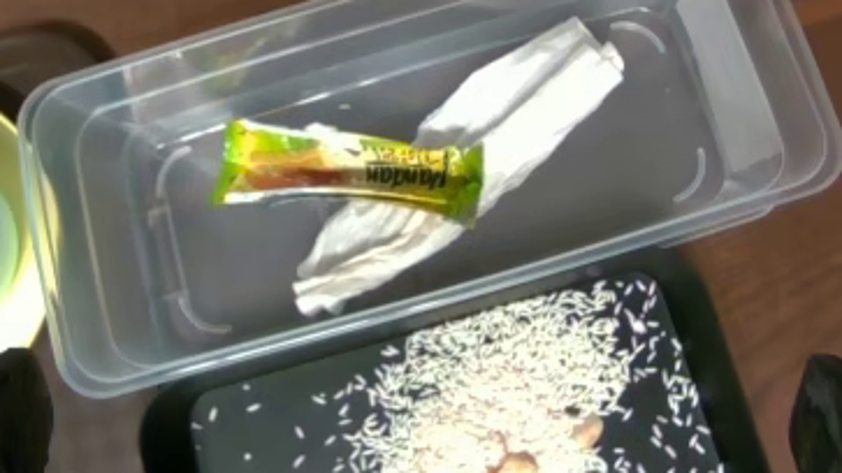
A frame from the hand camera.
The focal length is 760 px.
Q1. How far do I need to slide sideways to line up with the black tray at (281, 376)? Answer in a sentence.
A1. The TCP must translate sideways to align with the black tray at (281, 376), by 67 mm to the left.

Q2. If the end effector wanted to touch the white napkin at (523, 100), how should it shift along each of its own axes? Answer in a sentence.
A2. The TCP reaches the white napkin at (523, 100) after a tool-frame translation of 54 mm to the right, 67 mm down and 282 mm forward.

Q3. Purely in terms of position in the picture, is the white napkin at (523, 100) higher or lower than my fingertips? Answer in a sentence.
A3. The white napkin at (523, 100) is higher in the picture.

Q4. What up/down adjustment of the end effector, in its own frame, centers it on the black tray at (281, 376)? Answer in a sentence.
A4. The gripper's vertical error to the black tray at (281, 376), expressed in its own frame, is 194 mm down.

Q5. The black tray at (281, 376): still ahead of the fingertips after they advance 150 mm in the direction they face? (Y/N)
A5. Y

